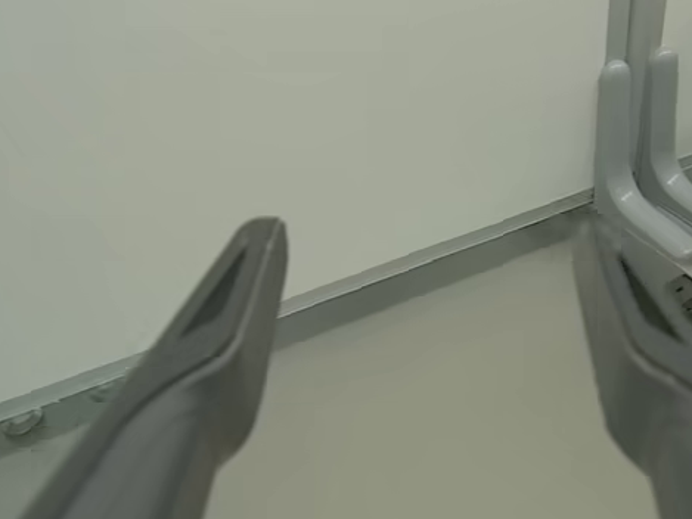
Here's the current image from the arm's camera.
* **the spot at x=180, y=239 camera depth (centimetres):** 65
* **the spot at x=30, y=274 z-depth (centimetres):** 61
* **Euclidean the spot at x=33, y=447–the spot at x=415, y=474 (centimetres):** 36
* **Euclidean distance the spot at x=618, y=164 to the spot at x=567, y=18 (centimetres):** 19
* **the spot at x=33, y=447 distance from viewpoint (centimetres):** 72
